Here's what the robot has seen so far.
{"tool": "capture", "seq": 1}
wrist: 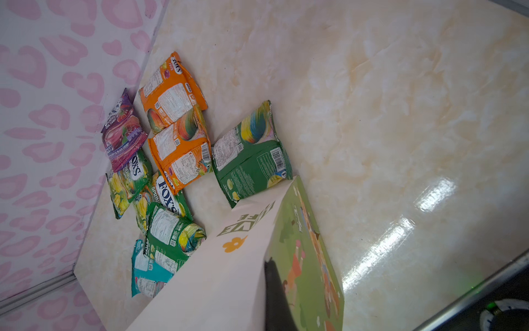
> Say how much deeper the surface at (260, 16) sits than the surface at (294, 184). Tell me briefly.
Depth difference is 1.9 in.
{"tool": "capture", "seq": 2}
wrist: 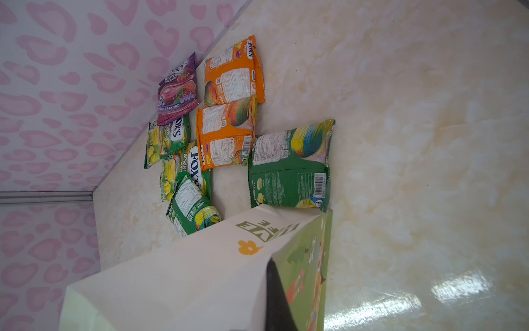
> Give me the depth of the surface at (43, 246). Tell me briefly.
The surface at (43, 246) sits about 24.9 in away.
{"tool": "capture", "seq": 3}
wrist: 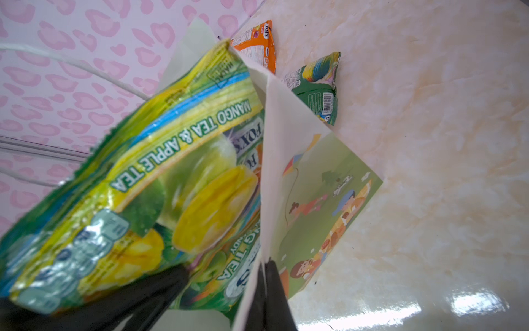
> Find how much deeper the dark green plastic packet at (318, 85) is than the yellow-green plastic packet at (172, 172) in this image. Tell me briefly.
Around 9.5 in, I think.
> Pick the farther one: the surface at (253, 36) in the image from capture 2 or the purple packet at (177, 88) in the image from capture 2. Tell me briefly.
The purple packet at (177, 88) in the image from capture 2, I'd say.
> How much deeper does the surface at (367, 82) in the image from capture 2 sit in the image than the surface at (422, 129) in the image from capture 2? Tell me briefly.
Estimated 1.5 in.
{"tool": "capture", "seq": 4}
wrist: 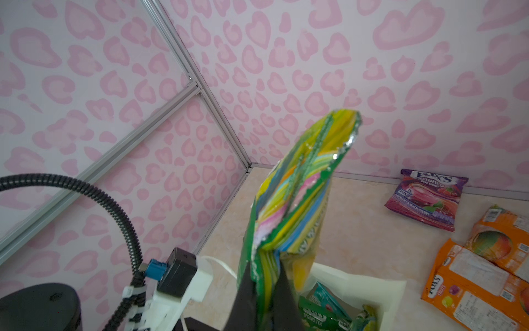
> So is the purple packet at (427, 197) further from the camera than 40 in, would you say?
Nope
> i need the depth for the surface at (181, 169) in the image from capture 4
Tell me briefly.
Approximately 26.8 in.
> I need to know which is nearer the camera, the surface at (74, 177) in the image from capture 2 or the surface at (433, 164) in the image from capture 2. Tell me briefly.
The surface at (433, 164) in the image from capture 2.
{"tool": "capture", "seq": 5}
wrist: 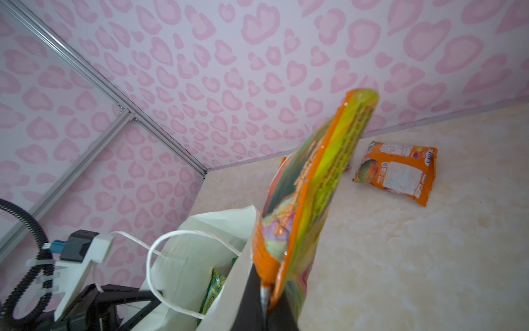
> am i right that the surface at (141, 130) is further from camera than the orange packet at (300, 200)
Yep
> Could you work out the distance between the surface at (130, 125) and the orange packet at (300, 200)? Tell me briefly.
It comes to 34.6 in.
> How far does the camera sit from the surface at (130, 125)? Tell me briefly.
Approximately 29.1 in.
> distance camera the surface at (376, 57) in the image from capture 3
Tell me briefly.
The depth is 12.3 in.
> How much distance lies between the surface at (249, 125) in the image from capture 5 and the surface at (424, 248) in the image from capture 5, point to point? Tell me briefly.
They're about 21.9 in apart.
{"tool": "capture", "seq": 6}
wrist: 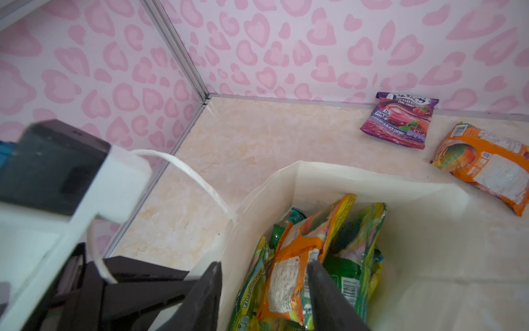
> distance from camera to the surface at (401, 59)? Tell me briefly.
16.6 in.
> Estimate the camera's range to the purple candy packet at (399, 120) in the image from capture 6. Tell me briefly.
About 16.5 in from the camera.
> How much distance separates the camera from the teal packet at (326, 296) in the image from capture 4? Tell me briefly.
The teal packet at (326, 296) in the image from capture 4 sits about 14.6 in away.
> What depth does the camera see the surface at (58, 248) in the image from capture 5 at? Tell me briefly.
9.1 in.
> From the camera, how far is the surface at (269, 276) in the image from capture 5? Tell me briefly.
Approximately 2.8 in.
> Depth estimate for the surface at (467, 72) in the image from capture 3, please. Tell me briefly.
Looks like 9.7 in.
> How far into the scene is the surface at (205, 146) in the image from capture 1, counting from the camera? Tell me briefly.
Roughly 14.1 in from the viewpoint.
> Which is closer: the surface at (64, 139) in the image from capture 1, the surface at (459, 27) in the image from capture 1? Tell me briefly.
Looks like the surface at (459, 27) in the image from capture 1.
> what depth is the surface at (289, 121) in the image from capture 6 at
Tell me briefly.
It's about 21.8 in away.
